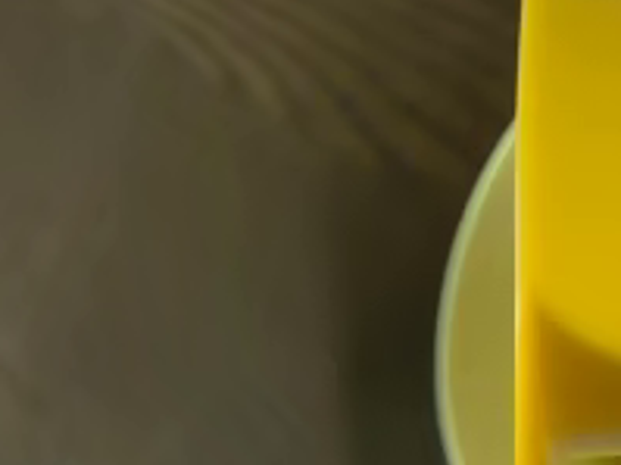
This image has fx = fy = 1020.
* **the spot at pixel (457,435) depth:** 0.189m.
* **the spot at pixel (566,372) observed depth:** 0.090m.
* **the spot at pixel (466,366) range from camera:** 0.197m.
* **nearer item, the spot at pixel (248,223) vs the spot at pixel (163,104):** The spot at pixel (248,223).
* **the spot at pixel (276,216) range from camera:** 0.413m.
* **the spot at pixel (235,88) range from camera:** 0.468m.
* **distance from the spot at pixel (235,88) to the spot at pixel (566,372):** 0.389m.
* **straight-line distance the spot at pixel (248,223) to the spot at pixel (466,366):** 0.238m.
